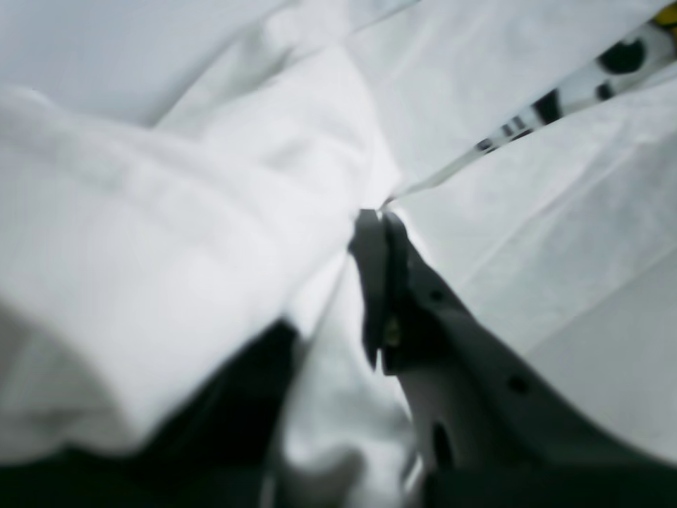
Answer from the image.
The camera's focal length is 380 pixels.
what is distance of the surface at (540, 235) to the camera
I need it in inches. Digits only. 7.8
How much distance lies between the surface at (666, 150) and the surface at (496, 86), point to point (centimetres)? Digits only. 10.8
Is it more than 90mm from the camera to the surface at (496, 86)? Yes
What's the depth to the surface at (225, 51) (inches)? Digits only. 7.6
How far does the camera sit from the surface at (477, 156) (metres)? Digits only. 0.208
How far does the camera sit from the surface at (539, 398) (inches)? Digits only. 2.4
